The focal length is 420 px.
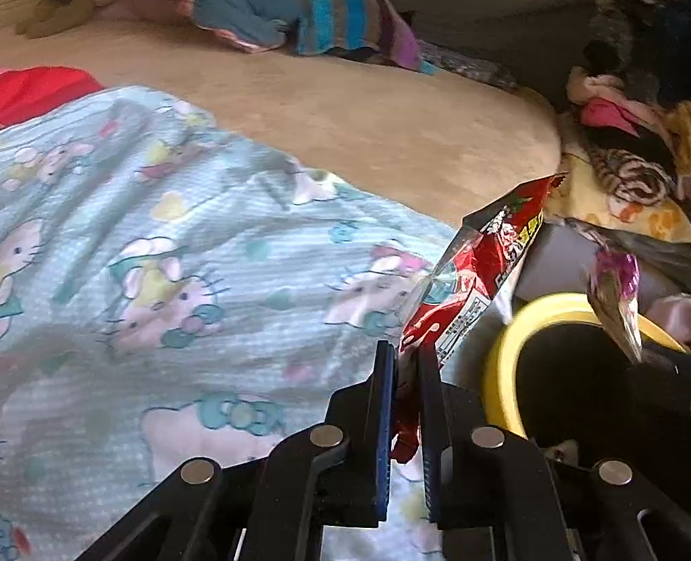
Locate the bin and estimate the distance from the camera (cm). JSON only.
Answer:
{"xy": [552, 308], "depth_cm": 34.1}

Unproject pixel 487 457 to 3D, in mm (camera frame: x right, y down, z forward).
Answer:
(26, 35, 72)

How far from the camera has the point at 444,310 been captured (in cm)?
12.2

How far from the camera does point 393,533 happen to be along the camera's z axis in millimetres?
208

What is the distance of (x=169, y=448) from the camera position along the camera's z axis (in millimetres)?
204

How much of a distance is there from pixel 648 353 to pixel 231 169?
1.294 ft

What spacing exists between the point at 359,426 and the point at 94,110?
564mm

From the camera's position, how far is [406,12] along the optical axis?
4.347ft

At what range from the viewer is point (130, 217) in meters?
0.328

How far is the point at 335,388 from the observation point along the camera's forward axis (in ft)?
0.870

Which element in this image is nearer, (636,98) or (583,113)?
(636,98)

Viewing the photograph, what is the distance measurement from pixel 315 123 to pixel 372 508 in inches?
25.20

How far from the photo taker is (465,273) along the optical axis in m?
0.123

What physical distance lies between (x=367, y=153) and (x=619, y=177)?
0.642 m

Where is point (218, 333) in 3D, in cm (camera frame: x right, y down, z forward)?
(-9.2, 3.8, 28.8)

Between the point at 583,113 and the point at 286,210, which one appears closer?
the point at 286,210

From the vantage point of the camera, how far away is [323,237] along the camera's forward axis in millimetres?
361

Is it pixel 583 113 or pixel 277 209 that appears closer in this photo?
pixel 277 209
